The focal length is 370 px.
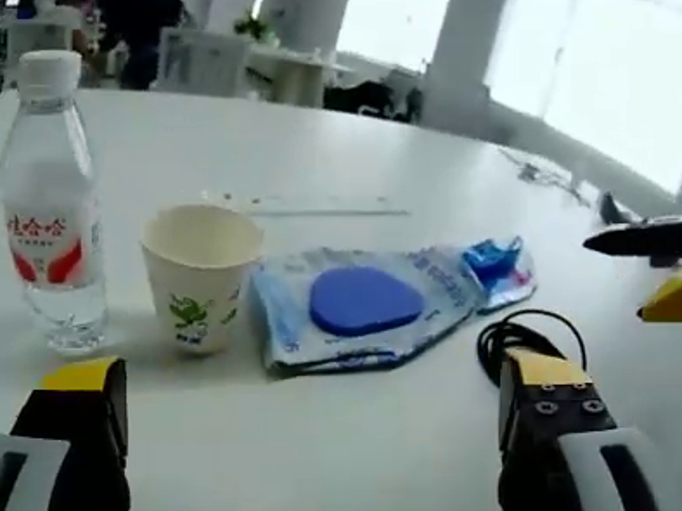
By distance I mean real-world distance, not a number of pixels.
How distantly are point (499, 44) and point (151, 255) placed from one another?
9.823 ft

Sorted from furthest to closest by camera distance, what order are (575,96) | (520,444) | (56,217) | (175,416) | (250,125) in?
1. (575,96)
2. (250,125)
3. (175,416)
4. (56,217)
5. (520,444)

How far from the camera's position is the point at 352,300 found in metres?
0.30

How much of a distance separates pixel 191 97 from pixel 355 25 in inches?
145.13

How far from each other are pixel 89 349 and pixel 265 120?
670mm

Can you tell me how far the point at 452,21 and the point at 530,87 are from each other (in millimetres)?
981

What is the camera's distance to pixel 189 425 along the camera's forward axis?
182 millimetres

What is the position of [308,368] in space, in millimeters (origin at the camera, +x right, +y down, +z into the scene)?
(-21, 78, 244)

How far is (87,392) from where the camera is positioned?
80mm

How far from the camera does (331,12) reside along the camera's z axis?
3.95 metres

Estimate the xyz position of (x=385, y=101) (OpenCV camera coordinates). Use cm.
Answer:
(34.2, -111.2, 250.8)

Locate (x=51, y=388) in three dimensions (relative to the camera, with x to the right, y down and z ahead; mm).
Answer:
(-81, 42, 76)

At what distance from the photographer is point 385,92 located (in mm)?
2480

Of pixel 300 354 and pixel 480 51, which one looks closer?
pixel 300 354

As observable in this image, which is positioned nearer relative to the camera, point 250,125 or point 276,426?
point 276,426

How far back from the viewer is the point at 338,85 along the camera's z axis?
9.299 ft

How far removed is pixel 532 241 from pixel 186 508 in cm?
61.6

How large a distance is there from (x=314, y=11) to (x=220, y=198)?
5009mm

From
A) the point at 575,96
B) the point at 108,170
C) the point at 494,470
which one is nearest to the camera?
the point at 494,470

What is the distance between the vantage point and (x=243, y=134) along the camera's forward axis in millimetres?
633

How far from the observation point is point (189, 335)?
0.691ft

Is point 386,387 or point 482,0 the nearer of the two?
point 386,387

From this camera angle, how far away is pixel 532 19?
2.04 meters
